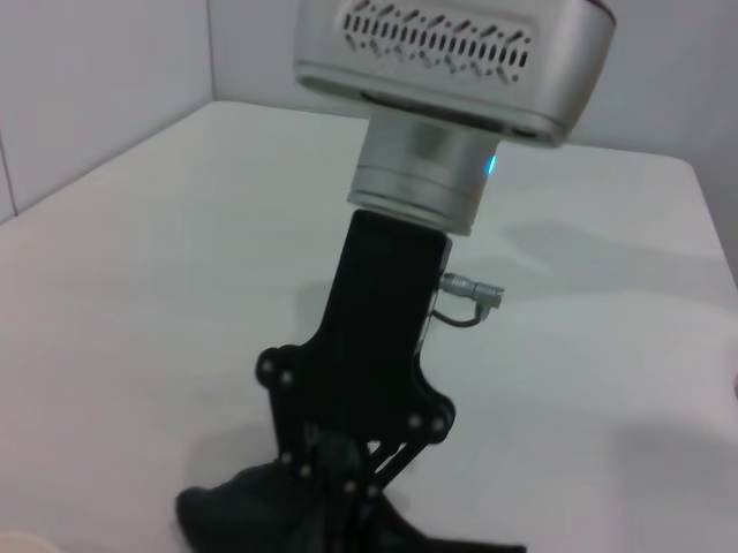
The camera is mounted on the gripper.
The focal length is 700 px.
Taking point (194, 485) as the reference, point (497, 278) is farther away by 7.9 inches.
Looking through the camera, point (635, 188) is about 28.9 inches away.
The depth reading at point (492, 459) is 15.2 inches.
